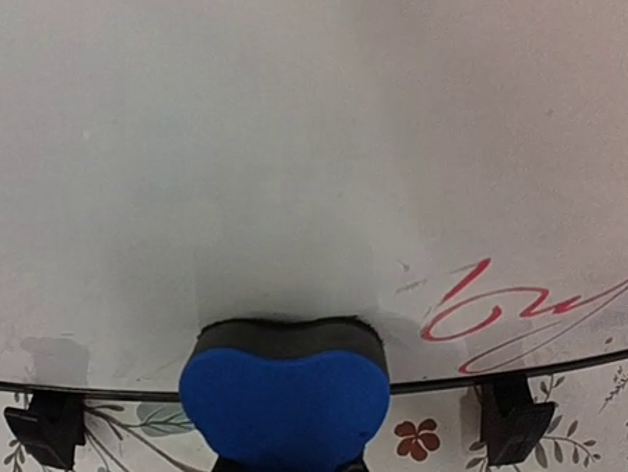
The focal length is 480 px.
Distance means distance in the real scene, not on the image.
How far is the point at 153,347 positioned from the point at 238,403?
3.0cm

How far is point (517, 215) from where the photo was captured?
0.228ft

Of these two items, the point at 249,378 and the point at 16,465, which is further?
the point at 16,465

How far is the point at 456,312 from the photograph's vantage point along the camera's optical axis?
0.293 feet

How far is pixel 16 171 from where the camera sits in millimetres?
58

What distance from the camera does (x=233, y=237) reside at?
70mm

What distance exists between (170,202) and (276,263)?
2.0 cm

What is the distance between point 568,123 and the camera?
57mm

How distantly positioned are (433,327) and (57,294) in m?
0.075

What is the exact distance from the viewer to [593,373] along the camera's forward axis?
0.160 metres

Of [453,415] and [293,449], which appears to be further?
[453,415]

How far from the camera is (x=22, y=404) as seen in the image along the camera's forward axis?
0.470 feet

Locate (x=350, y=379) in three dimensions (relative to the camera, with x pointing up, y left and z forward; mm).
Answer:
(-24, -6, 77)

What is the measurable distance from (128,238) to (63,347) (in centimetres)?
5.0

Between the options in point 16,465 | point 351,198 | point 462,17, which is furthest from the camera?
point 16,465

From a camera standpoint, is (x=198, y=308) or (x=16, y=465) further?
(x=16, y=465)

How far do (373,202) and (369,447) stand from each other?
11.6 cm

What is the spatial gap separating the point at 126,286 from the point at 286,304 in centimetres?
2.9

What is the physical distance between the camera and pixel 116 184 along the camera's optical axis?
0.201ft

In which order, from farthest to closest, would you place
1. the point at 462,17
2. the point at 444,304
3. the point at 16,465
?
the point at 16,465
the point at 444,304
the point at 462,17

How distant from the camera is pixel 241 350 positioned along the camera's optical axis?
76 millimetres

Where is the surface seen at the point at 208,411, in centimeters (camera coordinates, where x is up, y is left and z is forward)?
(-3.1, 1.8, 7.9)

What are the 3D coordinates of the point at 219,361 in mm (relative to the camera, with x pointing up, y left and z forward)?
(-21, 16, 76)
